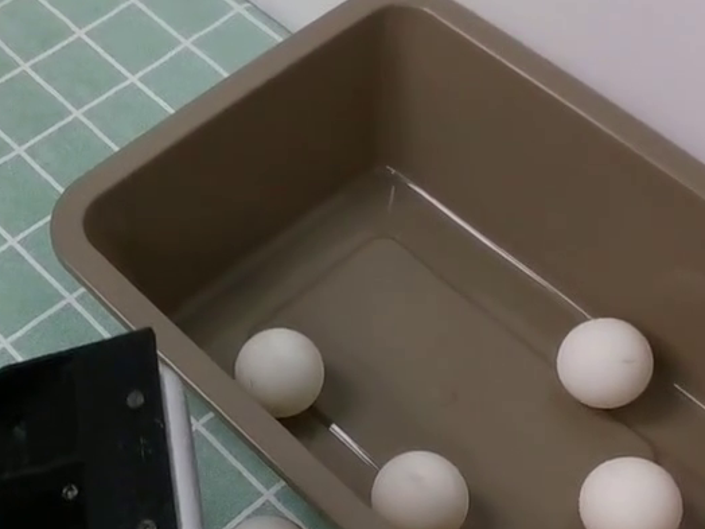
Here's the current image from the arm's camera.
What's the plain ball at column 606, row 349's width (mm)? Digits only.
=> 40
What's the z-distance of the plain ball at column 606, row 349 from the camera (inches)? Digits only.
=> 21
